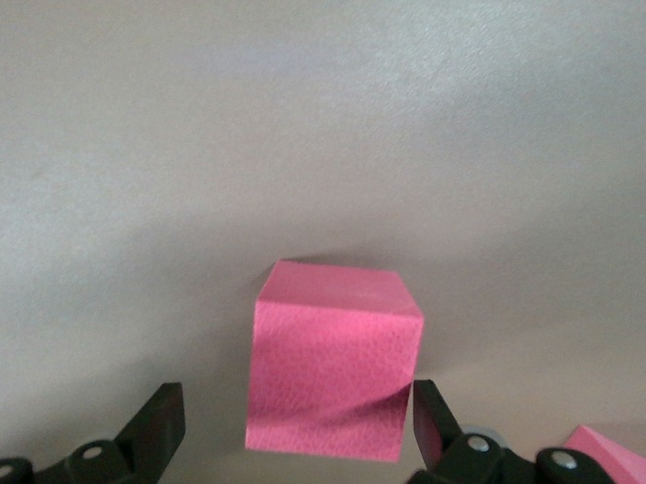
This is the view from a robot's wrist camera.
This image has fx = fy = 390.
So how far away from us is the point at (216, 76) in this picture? 17.2 cm
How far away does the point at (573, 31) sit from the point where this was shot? 16.7 cm
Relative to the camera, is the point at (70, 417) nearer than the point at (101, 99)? no
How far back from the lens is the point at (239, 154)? 17.9 cm
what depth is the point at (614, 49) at 16.8 cm
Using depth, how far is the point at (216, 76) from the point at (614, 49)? 17.4 cm
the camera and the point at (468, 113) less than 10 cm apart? no
